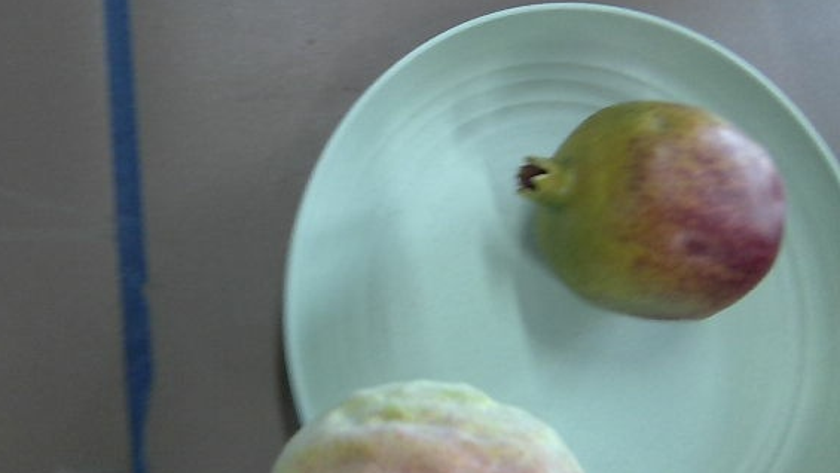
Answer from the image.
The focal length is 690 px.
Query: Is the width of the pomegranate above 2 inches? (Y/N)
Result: Y.
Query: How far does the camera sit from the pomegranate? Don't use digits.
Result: Eight inches.
